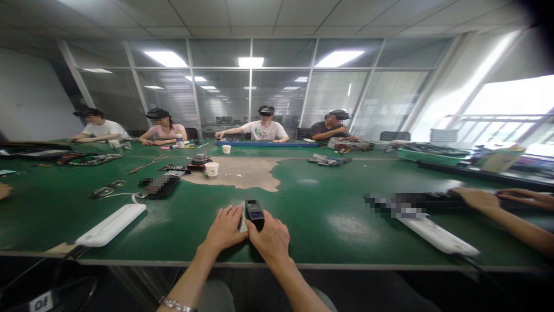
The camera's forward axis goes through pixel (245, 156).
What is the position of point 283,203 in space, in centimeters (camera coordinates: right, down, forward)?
(14.9, 24.3, 52.0)

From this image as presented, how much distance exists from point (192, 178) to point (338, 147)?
54.75 inches

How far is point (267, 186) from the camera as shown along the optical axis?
646mm

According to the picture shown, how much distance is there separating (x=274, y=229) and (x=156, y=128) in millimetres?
2178

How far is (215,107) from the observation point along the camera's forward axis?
7881mm

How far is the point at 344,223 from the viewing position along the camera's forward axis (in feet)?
1.429

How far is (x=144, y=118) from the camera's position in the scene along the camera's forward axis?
14.580ft

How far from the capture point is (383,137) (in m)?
2.390

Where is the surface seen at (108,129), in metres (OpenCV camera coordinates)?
(-2.277, -0.582, 2.235)

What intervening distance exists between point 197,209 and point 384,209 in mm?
712

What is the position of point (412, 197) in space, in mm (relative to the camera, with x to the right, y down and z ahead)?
(668, 219, 529)

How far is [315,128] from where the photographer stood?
2.016 meters

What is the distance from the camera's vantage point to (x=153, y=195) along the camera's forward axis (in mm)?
540

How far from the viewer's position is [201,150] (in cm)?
132.0

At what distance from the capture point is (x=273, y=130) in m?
1.895
